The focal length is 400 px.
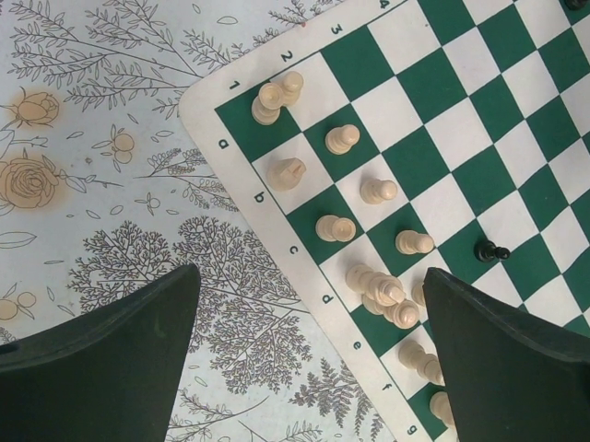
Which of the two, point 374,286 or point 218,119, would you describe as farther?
point 218,119

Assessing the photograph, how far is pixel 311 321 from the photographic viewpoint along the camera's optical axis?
0.805 ft

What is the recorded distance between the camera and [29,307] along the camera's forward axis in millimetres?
215

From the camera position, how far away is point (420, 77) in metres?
0.257

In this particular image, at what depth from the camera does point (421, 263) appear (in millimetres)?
259

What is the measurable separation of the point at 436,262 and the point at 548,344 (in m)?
0.192

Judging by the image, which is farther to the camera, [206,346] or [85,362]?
[206,346]

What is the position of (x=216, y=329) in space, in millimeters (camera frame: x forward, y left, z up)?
(235, 46, -64)

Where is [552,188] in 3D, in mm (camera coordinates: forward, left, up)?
(279, -190, 24)

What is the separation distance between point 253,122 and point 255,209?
0.051m

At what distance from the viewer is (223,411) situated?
23.6cm

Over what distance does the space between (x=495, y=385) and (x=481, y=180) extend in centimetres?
20.8

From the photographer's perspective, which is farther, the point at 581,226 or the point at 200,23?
the point at 581,226

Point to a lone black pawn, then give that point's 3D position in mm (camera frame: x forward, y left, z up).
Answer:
(491, 251), at (262, -135, -21)

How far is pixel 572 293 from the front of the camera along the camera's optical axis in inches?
11.12

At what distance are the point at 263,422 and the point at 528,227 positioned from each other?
224 millimetres

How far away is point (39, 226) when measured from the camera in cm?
21.6

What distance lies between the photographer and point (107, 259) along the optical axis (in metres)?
0.223
